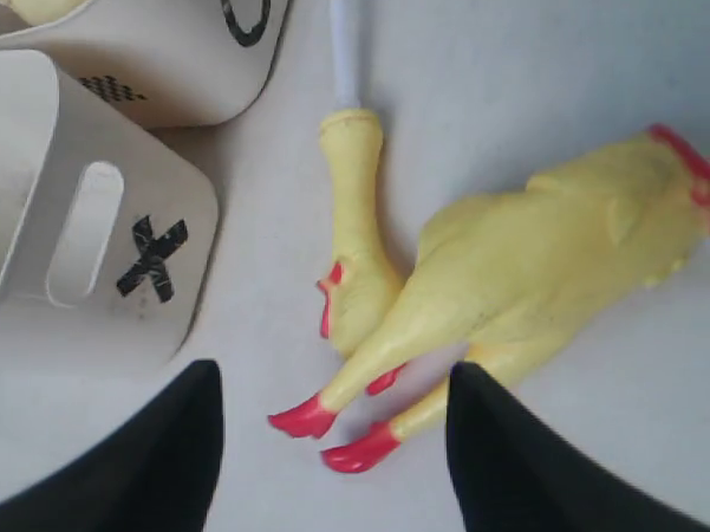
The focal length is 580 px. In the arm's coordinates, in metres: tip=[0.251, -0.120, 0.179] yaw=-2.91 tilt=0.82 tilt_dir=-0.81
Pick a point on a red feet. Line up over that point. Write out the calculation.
Red feet: pixel (362, 455)
Going straight down, the gripper lands at: (526, 426)
Offset right in the picture ≈ -0.076 m
Offset up in the picture ≈ -0.015 m
Picture right, in the arm's axes = (cos(yaw), sin(yaw)) = (cos(-2.91), sin(-2.91)) = (-0.973, -0.230)
Picture up, in the arm's axes = (-sin(yaw), cos(yaw)) = (0.230, -0.973)
Move = offset right × picture right + offset up × picture up = -0.076 × (-0.973, -0.230) + (-0.015) × (0.230, -0.973) = (0.070, 0.032) m
Target = tip + move = (0.251, -0.120) + (0.070, 0.032) = (0.321, -0.088) m
Length of the move = √(0.070² + 0.032²) = 0.077 m
Lined up before the move (within 0.02 m)? 0.077 ≥ 0.02, so no
